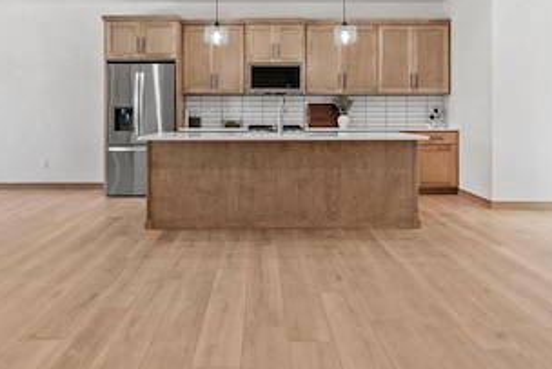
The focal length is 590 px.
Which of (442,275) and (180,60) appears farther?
(180,60)

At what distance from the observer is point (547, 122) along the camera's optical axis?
21.7 feet

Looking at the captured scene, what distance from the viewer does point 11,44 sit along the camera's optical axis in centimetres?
817

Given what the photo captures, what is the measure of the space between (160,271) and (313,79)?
4.41m

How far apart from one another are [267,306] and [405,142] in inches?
109

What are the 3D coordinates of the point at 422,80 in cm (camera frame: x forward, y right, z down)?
(791, 199, -142)

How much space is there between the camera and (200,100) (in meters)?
8.21

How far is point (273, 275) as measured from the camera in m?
4.09

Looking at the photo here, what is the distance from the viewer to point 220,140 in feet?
18.0

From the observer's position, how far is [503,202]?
6.72 metres

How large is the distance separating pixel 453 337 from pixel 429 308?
1.42 feet

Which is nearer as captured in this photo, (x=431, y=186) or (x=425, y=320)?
(x=425, y=320)

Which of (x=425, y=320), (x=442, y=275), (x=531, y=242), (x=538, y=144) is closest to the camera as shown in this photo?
(x=425, y=320)

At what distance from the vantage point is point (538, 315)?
129 inches

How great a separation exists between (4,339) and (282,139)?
3137mm

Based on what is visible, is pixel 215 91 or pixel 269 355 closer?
pixel 269 355

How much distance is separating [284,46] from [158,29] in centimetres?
167

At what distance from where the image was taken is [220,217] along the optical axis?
5702 millimetres

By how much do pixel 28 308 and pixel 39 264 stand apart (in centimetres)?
102

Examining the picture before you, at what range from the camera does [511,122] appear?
663 centimetres

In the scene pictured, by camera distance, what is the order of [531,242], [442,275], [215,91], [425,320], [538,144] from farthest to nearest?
1. [215,91]
2. [538,144]
3. [531,242]
4. [442,275]
5. [425,320]

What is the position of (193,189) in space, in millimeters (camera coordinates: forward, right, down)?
(5670, -781, 31)

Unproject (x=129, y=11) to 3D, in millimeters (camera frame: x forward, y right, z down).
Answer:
(8142, -2070, -2451)
